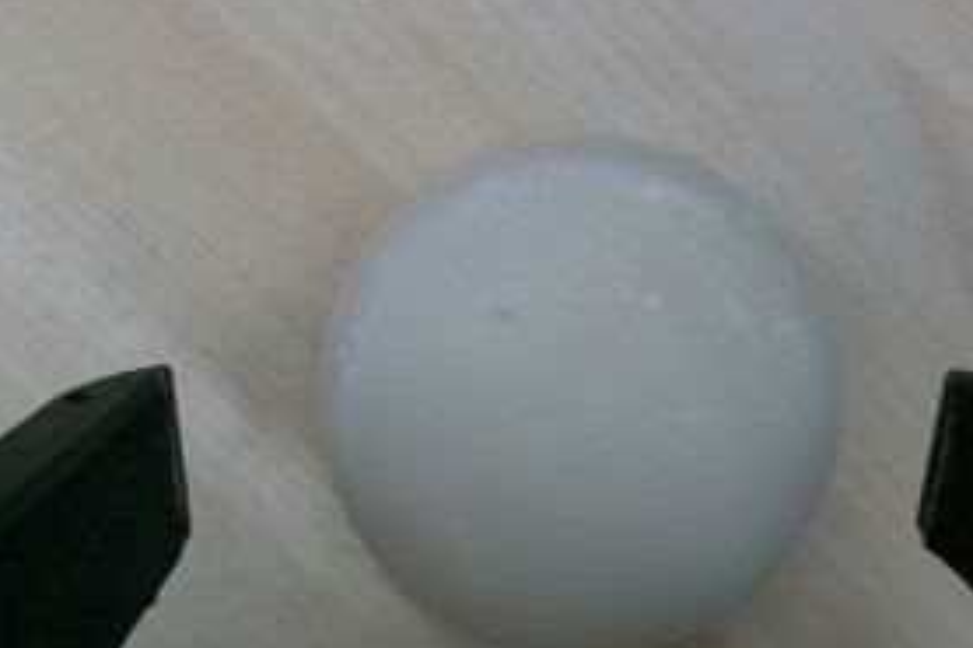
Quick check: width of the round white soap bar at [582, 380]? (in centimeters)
My estimate is 6.2 centimeters.
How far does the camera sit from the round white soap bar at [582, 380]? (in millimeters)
I'd estimate 88 millimeters.
